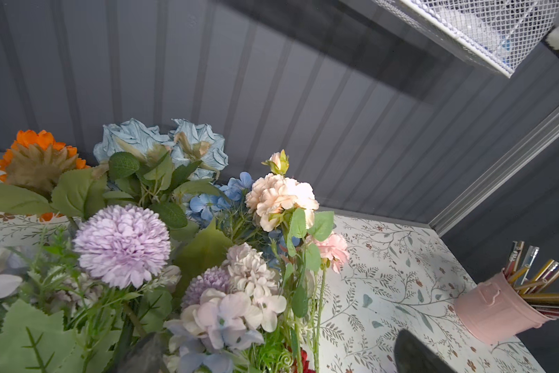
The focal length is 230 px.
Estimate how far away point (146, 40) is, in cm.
31.7
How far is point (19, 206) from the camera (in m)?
0.290
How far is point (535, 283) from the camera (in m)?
0.418
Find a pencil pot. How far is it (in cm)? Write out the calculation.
Location: (494, 312)
Opposite edges: (469, 331), (521, 297)
Apparent size = √((521 − 469)² + (331 − 297)²) = 62 px
Real size ≈ 11.0 cm
Distance = focal length × real size / apparent size = 230 × 11.0 / 62 = 40.8 cm
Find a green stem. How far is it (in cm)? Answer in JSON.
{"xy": [317, 361], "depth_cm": 30.4}
